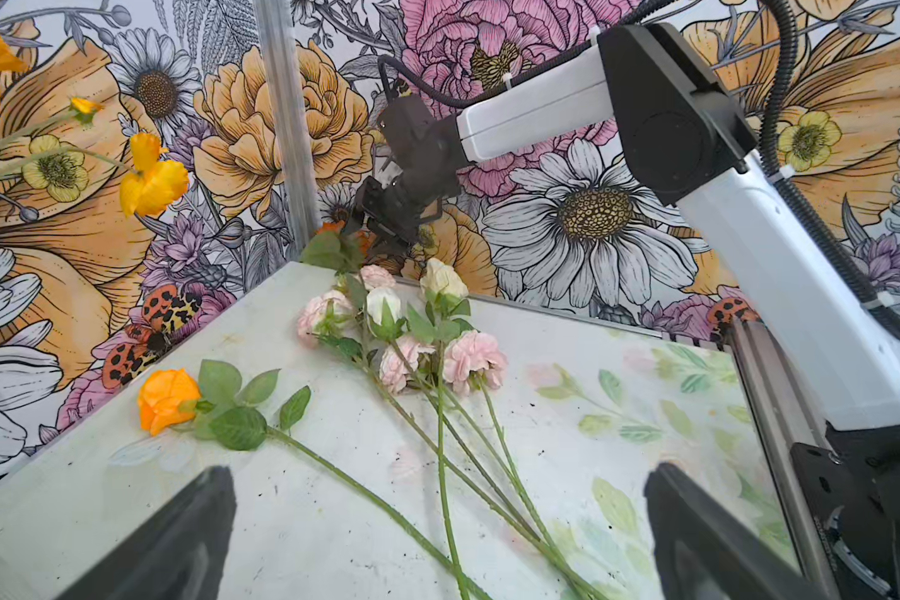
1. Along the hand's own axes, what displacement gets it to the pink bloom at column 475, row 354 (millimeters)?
You'd move 37 mm to the right, 227 mm down and 320 mm forward.
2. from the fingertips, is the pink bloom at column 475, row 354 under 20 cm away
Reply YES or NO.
NO
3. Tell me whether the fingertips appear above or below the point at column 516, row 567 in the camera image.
In the camera image, the fingertips are above the point at column 516, row 567.
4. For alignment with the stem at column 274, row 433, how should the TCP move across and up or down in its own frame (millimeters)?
In the end effector's frame, pointing the fingers straight at the stem at column 274, row 433 calls for a shift of 178 mm to the left and 273 mm down.
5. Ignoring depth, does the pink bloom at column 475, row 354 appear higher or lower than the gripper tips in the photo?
In the photo, the pink bloom at column 475, row 354 appears higher than the gripper tips.
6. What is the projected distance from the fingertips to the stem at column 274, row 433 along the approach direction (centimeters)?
The stem at column 274, row 433 is 25.6 cm ahead.
